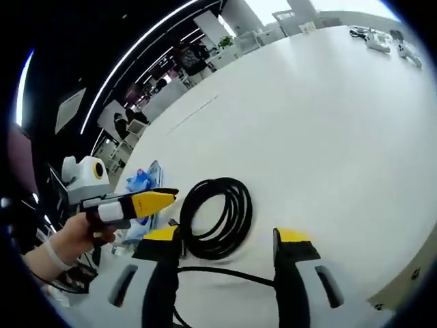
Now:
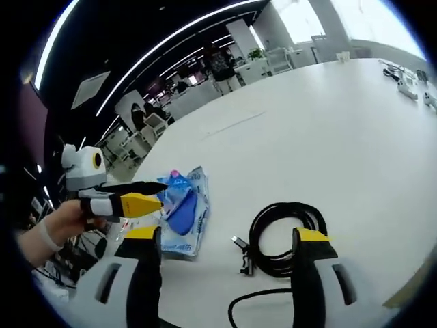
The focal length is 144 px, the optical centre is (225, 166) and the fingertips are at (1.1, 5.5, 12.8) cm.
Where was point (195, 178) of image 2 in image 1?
[153, 172]
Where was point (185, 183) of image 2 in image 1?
[146, 178]
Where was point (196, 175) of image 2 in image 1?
[153, 169]
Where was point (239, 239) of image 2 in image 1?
[172, 220]
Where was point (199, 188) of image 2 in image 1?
[155, 180]
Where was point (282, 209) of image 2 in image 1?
[210, 187]
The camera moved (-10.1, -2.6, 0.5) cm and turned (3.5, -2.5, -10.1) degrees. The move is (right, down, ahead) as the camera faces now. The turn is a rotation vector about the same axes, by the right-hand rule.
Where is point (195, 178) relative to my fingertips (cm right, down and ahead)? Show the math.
Same point in image 1: (153, 172)
Lens distortion: too large to triangulate
Depth ≈ 34.7 cm
Right of the camera ≈ -7.3 cm
Down from the camera ≈ 3.1 cm
Offset = (right, down, depth) - fingertips = (-7.3, 3.1, 34.7) - (1.1, 5.5, 12.8) = (-8.4, -2.4, 21.9) cm
Between the fingers? no
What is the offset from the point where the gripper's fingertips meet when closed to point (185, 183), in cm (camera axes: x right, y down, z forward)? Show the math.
Same point in image 1: (146, 178)
Lens distortion: too large to triangulate
Depth ≈ 33.1 cm
Right of the camera ≈ -9.5 cm
Down from the camera ≈ 4.1 cm
Offset = (right, down, depth) - fingertips = (-9.5, 4.1, 33.1) - (1.1, 5.5, 12.8) = (-10.6, -1.4, 20.3) cm
Between the fingers? no
